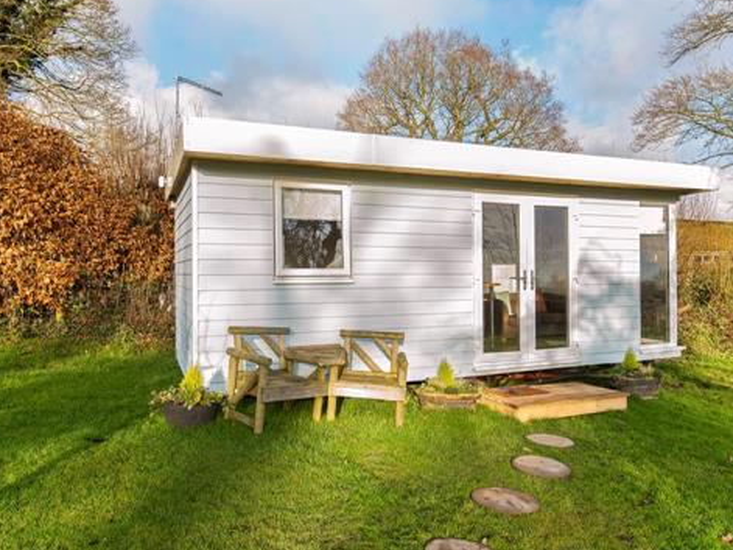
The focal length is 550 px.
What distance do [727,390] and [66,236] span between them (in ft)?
29.8

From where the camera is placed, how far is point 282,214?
201 inches

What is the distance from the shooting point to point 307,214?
5.23 metres

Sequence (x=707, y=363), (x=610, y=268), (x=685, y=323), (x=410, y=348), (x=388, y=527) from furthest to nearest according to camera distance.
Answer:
(x=685, y=323) > (x=707, y=363) > (x=610, y=268) > (x=410, y=348) > (x=388, y=527)

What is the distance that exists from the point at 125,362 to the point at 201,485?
460 cm

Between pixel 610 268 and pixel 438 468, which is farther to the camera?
pixel 610 268

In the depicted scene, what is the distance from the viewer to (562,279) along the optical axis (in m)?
6.40

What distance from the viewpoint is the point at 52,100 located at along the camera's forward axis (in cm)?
1095

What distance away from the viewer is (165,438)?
406 centimetres

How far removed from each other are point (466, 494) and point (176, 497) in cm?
167

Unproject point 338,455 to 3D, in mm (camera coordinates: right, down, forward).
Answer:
(-198, 1269, 3793)

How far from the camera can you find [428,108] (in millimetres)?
16047

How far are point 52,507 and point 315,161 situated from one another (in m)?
3.30

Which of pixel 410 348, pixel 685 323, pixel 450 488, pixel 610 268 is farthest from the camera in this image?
pixel 685 323

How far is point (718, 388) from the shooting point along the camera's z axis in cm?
647

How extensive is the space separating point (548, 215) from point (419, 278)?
179 cm

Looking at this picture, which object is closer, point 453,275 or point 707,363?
point 453,275

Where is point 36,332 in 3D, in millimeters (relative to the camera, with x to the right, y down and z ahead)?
(-4821, 841, 7824)

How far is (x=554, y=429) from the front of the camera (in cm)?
460

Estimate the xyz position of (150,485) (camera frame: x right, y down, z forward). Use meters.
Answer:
(-1.29, 1.26, 3.19)

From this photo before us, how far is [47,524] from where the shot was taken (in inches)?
105

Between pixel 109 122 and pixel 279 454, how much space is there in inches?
369

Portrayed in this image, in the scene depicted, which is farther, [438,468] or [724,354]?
[724,354]
